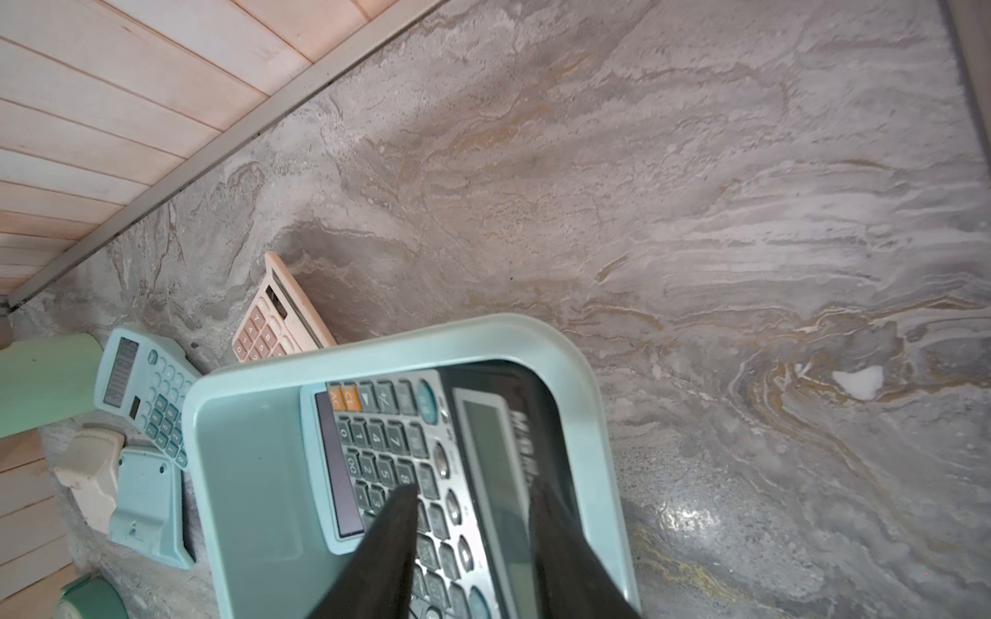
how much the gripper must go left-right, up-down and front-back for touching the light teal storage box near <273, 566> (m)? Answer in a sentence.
Go 0.124 m left, 0.139 m down and 0.059 m forward.
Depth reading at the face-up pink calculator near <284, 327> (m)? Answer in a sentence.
It's 0.328 m away.
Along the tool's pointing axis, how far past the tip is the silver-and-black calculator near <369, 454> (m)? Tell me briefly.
About 0.087 m along the axis.
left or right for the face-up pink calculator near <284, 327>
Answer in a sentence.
It's left for the face-up pink calculator near <284, 327>.
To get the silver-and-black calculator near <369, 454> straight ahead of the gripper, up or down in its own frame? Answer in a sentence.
In the gripper's own frame, pointing straight at the silver-and-black calculator near <369, 454> requires the gripper to move down.
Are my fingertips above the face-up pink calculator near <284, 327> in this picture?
No.
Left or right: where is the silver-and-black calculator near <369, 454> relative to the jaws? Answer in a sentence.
Pretty sure it's left.
